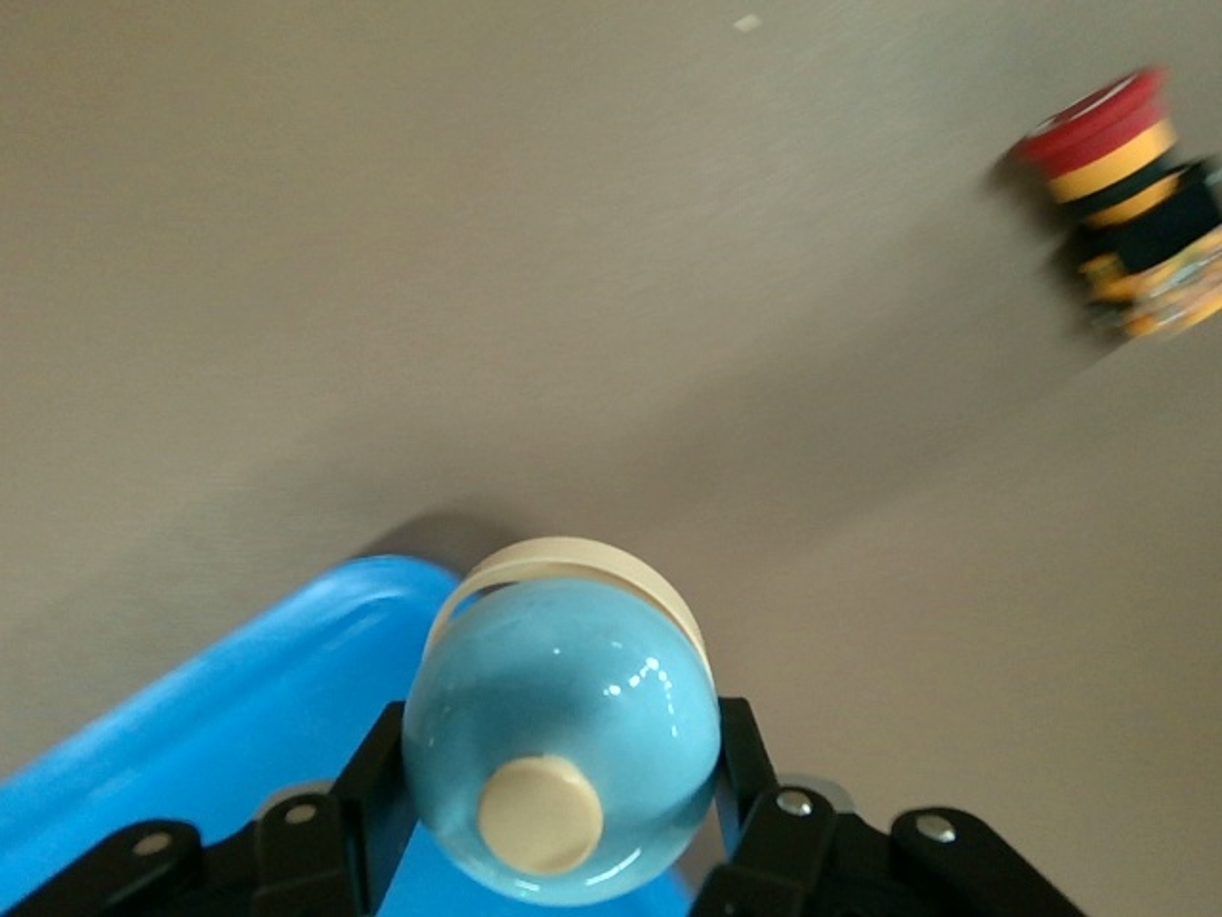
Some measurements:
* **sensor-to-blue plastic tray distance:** 27.1 cm
